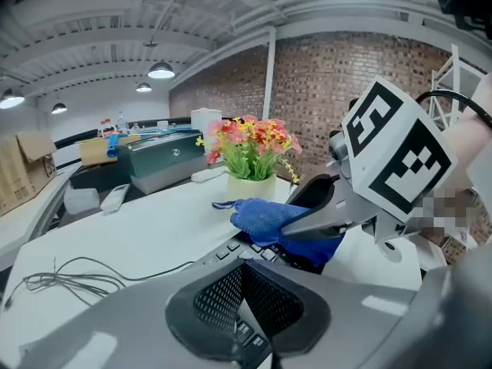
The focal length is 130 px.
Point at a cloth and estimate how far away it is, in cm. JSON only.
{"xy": [267, 217], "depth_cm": 17.2}
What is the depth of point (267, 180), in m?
0.26
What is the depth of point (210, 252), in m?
0.17
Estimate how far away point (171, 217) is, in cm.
25.7
